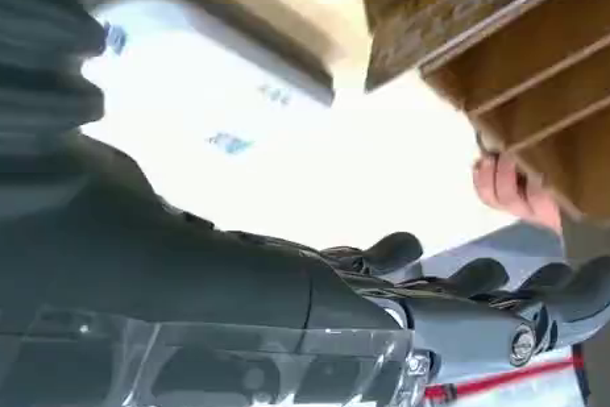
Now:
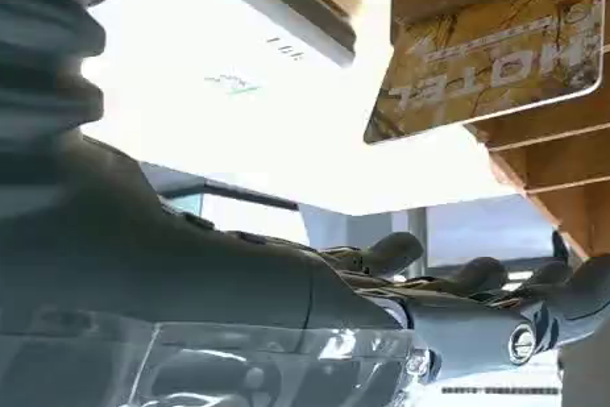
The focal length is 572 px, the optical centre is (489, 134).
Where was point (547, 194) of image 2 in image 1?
[527, 151]
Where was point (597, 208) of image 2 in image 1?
[573, 165]
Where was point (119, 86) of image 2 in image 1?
hidden
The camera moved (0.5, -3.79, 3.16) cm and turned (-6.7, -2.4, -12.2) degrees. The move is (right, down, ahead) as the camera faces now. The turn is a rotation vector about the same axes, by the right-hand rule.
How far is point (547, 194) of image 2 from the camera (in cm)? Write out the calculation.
Same point in image 1: (527, 151)
Lens distortion: small
Corrected for the turn = (527, 151) rotated by (6.7, 2.4, 12.2) degrees = (554, 95)
Shift in y = 95 - 194 = -99 px
Pixels from centre = 95 - 134 = -39 px
Depth = (focal length * move down - pixels from centre * move ahead) / shift = (572 * (-3.79) - (-39) * 3.16) / (-99) = (-2167.88 - (-123.24)) / (-99) = -2044.64 / (-99) = 20.7 cm
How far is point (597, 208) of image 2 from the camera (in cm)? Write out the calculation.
Same point in image 1: (573, 165)
Lens distortion: small
Corrected for the turn = (573, 165) rotated by (6.7, 2.4, 12.2) degrees = (596, 118)
Shift in y = 118 - 208 = -90 px
Pixels from centre = 118 - 134 = -16 px
Depth = (focal length * move down - pixels from centre * move ahead) / shift = (572 * (-3.79) - (-16) * 3.16) / (-90) = (-2167.88 - (-50.56)) / (-90) = -2117.32 / (-90) = 23.5 cm
